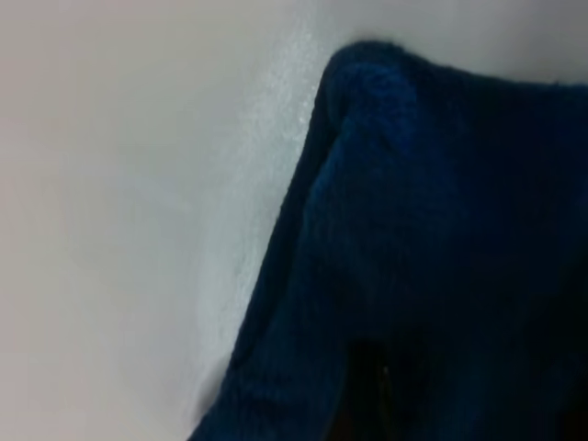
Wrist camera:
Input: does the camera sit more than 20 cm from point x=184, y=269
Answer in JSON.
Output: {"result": false}
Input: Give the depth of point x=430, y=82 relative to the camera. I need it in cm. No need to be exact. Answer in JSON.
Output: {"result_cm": 12}
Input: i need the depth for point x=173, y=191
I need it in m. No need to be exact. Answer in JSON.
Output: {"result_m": 0.14}
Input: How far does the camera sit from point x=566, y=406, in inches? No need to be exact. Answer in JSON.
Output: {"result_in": 5}
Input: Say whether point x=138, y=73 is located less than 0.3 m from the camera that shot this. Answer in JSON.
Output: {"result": true}
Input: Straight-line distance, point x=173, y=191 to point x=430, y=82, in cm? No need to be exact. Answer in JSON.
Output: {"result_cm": 7}
